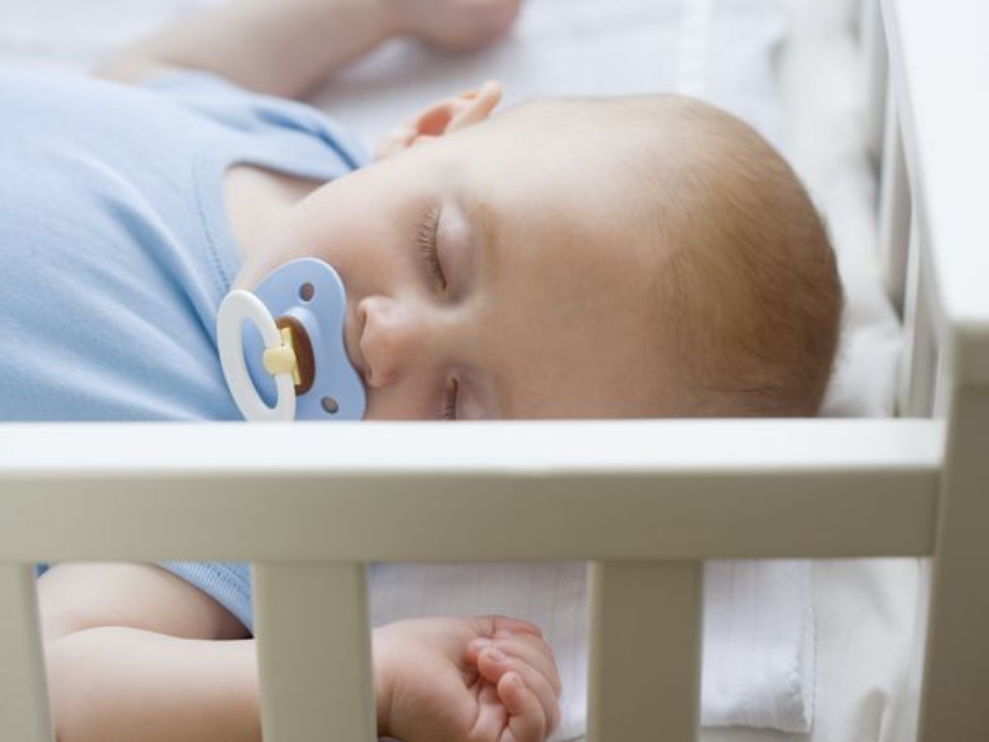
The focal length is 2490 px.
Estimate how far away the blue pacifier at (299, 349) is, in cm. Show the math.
Edge pixels: (293, 260), (292, 421)
Actual span ≈ 4.1 cm
Span in pixels = √((293 - 292)² + (421 - 260)²) = 161 px
Distance = focal length · actual span / span in pixels = 2490 · 4.1 / 161 = 63.4 cm
